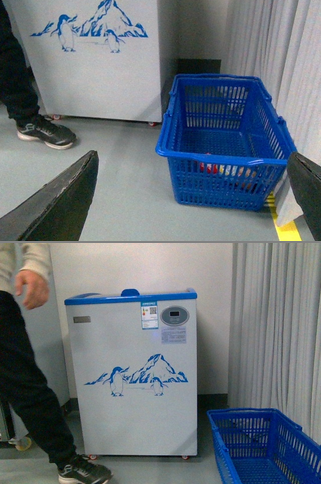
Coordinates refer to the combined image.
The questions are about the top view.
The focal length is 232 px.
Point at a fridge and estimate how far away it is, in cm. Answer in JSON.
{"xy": [91, 42], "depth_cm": 85.2}
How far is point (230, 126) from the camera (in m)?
0.921
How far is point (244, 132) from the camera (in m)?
0.883
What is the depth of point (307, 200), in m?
0.086
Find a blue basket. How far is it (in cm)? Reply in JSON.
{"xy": [224, 140], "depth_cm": 89.1}
